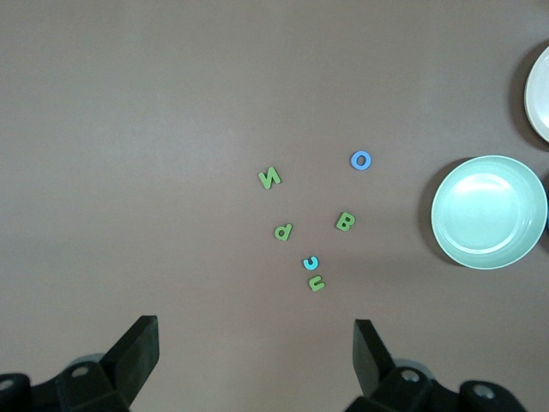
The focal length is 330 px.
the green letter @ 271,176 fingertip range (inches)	17.5
